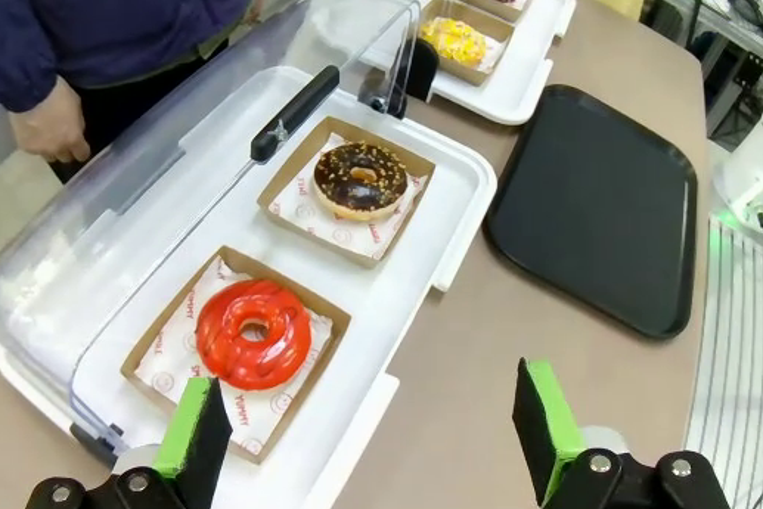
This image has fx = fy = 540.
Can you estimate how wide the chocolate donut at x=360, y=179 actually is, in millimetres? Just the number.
90
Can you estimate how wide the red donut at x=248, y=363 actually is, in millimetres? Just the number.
89
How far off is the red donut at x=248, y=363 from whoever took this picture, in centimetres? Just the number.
38.5
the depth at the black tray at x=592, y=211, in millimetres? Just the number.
574
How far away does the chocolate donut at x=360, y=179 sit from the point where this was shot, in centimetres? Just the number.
51.9
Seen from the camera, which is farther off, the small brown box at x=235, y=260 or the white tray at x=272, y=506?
small brown box
